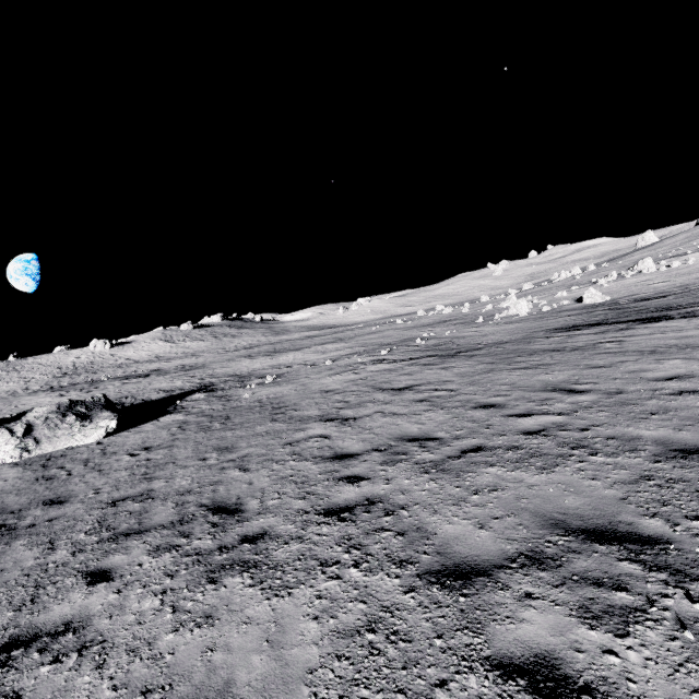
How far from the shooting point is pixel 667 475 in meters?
4.68

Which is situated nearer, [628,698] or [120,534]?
[628,698]

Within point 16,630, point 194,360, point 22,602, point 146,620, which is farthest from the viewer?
point 194,360

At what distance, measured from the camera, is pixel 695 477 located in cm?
452

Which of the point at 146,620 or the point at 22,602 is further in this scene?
the point at 22,602

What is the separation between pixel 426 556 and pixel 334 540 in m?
1.32

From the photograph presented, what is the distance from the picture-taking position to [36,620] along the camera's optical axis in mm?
4512

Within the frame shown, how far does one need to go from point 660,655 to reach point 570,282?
53.2 meters

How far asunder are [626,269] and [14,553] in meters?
55.1

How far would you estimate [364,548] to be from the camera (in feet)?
14.8

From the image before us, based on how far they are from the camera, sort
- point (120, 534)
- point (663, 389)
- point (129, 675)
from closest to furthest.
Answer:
1. point (129, 675)
2. point (120, 534)
3. point (663, 389)

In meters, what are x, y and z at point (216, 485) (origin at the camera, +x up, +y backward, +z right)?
(-2.97, -7.62, -2.90)

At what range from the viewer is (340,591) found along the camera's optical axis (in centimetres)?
388

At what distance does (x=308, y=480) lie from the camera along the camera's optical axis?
6.88m

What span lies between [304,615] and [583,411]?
672 cm

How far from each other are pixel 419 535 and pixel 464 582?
92 cm

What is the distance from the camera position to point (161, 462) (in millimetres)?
10383

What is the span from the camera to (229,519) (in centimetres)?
602

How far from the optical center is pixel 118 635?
396 centimetres

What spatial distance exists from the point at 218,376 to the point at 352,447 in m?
24.7

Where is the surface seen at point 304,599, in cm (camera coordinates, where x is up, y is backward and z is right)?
(-278, -389, -50)

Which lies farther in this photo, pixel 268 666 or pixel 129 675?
pixel 129 675

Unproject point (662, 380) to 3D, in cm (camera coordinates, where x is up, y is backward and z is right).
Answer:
(-73, -818, 732)
